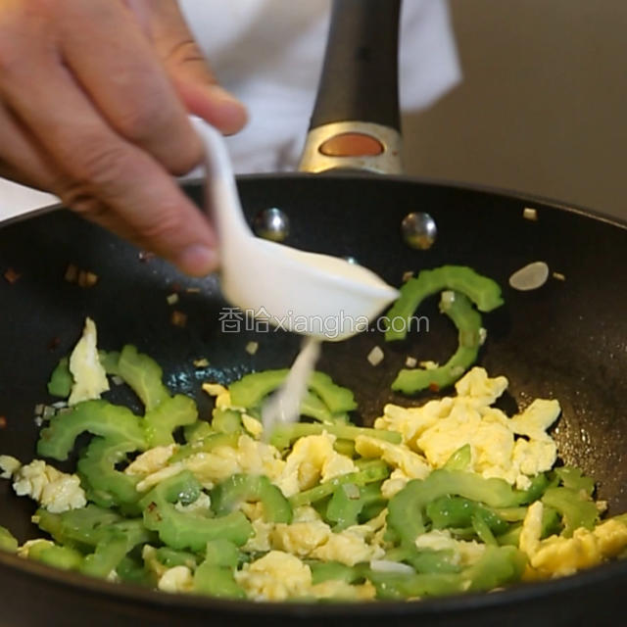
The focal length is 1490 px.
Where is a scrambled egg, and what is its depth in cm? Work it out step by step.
Location: (477, 432)
Edges: (375, 422), (554, 442)
Apparent span = √((554 − 375)² + (442 − 422)²) = 180 px
Real span ≈ 7.0 cm
Depth = focal length × real span / apparent span = 1490 × 7.0 / 180 = 57.9 cm
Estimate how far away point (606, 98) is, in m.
0.79
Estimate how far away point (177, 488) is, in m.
0.55
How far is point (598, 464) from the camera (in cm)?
56.8
